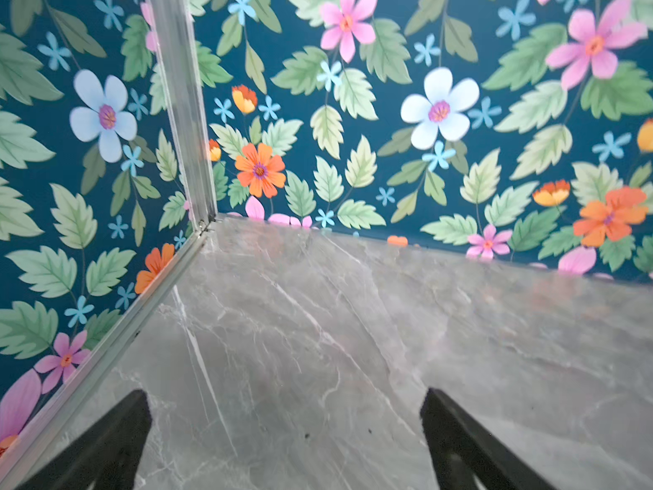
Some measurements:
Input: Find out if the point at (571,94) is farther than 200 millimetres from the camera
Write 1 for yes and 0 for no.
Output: 1
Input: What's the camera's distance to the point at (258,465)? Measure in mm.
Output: 213
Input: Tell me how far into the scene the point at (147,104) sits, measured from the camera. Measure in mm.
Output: 336
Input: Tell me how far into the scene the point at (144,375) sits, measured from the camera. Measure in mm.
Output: 256
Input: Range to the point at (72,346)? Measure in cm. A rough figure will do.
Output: 28
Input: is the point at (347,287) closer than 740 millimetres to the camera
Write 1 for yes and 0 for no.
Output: 1
